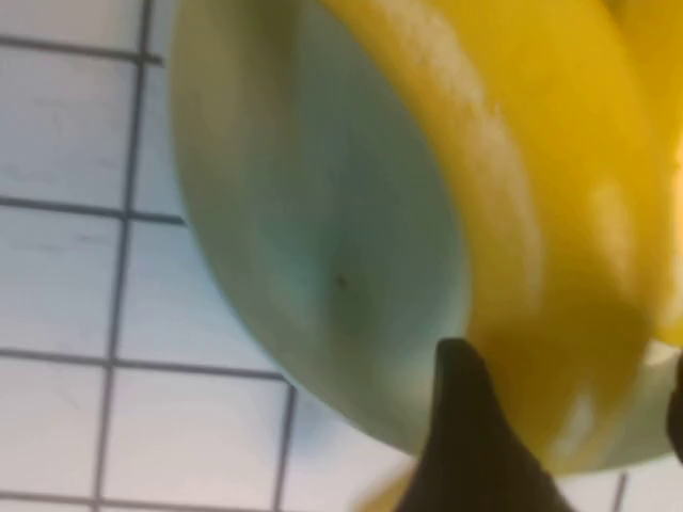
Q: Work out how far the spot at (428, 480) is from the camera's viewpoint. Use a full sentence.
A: The spot at (428, 480) lies at roughly 7.1 centimeters from the camera.
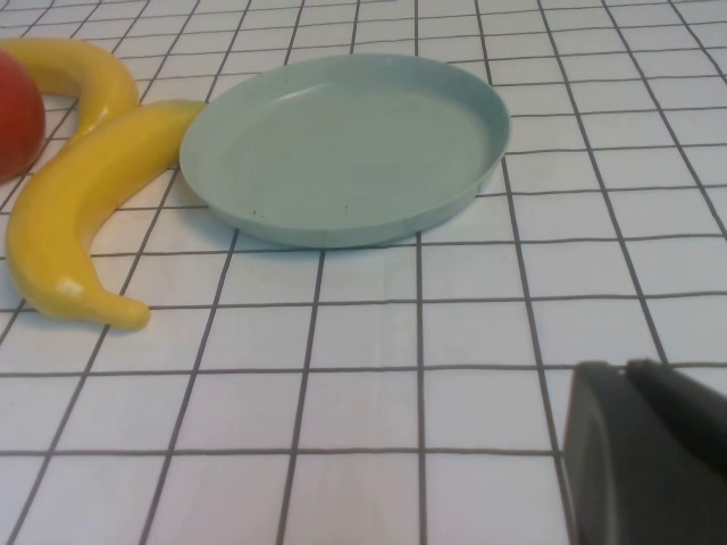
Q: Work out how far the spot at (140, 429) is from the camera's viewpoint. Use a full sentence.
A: The spot at (140, 429) lies at roughly 27.2 centimeters from the camera.
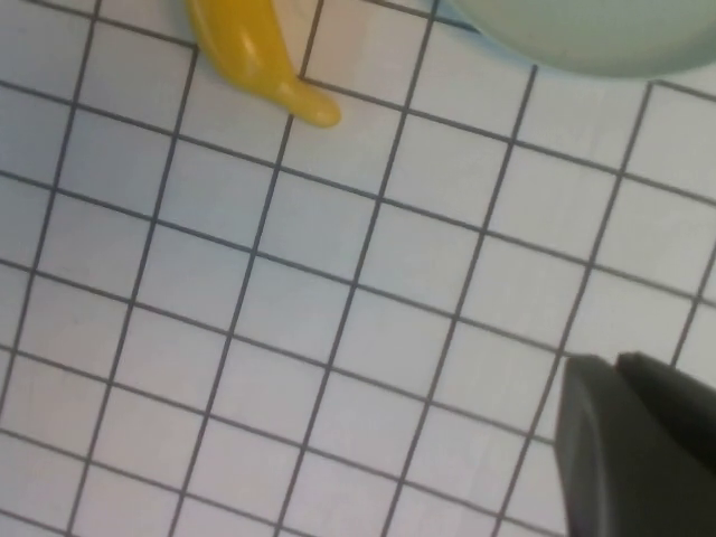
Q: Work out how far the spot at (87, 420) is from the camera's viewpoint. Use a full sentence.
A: The spot at (87, 420) lies at roughly 32.4 centimeters from the camera.
